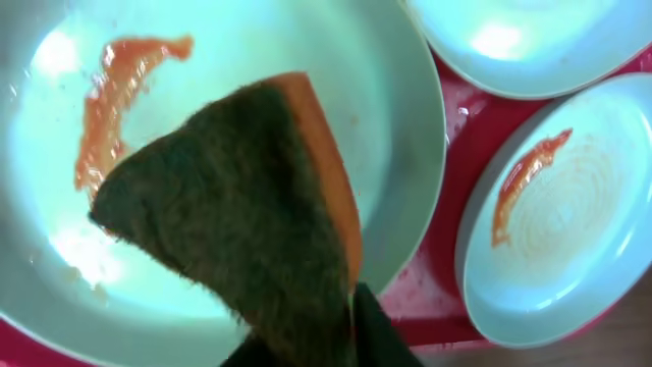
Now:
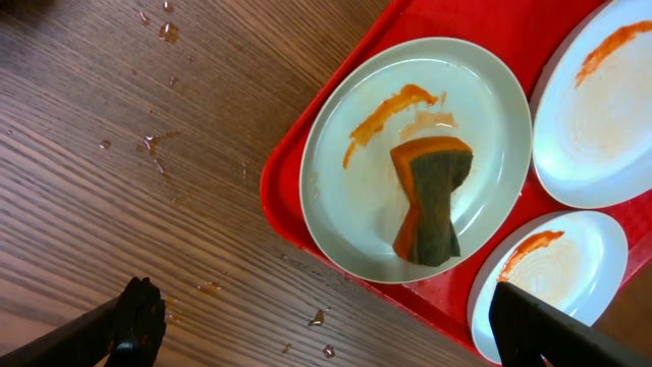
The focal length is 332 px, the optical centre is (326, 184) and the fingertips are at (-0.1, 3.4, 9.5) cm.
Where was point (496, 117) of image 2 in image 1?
[330, 14]
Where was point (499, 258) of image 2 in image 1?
[476, 216]
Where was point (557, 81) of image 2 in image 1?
out of view
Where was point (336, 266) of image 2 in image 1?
out of view
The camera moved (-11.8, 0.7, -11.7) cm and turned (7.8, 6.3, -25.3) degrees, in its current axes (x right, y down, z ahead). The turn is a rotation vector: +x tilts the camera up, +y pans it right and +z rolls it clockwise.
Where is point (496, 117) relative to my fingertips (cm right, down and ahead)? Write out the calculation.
In image 1: (330, 14)
Lens distortion: small
With the camera's turn undone = (330, 14) rotated by (-7.8, -6.3, 25.3) degrees = (354, 76)
Disparity in x = 354 − 496 = -142 px
Pixels from centre = 354 − 326 = 28 px
Depth = (focal length × move right − pixels from centre × move ahead) / disparity = (332 × (-11.8) − 28 × (-11.7)) / (-142) = (-3917.6 − (-327.6)) / (-142) = -3590 / (-142) = 25.3 cm
Right of the camera = (x − centre x) × depth / focal length = (496 − 326) × 25.3 / 332 = 13.0 cm
Down from the camera = (y − centre y) × depth / focal length = (117 − 184) × 25.3 / 332 = -5.1 cm
From the fingertips = (right, down, depth) − fingertips = (13.0, -5.1, 25.3) − (-0.1, 3.4, 9.5) = (13.1, -8.5, 15.8) cm
Would closing now pinch that exact spot? no
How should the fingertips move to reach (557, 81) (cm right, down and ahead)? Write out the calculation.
In image 1: out of view, so can't triangulate
Estimated depth ≈ 25.0 cm
Right of the camera ≈ 17.7 cm
Down from the camera ≈ -7.9 cm
From the fingertips = (right, down, depth) − fingertips = (17.7, -7.9, 25.0) − (-0.1, 3.4, 9.5) = (17.8, -11.3, 15.5) cm
Would closing now pinch that exact spot? no
